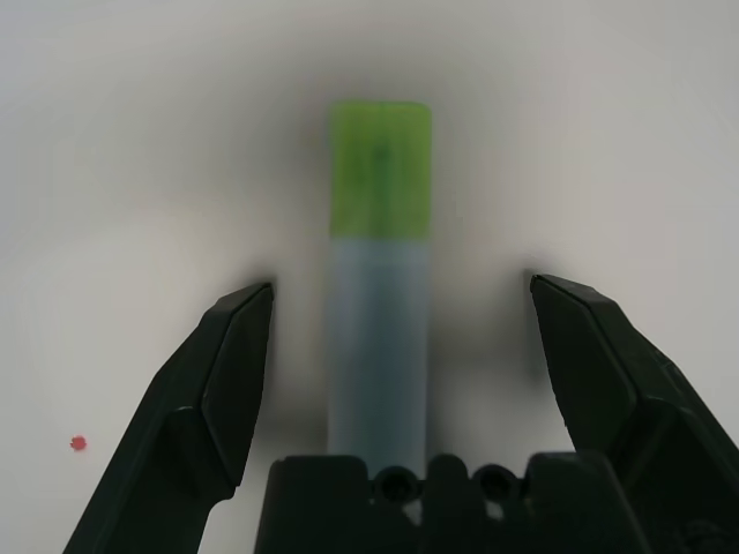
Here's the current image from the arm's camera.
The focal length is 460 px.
how about the point at (20, 311), is it farther than 2.3 in from the camera
Format: JSON
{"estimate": true}

how about the highlighter seen at (379, 290), is it farther than 11 in from the camera
Format: JSON
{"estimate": false}

how about the point at (480, 335), is it farther than 10 in from the camera
Format: JSON
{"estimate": false}

how about the point at (502, 141), is it farther than 10 in from the camera
Format: JSON
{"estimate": false}

how about the point at (510, 316), is it farther than 3 in from the camera
Format: JSON
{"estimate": true}

how about the point at (69, 428), is it farther than 4 in from the camera
Format: JSON
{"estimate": true}

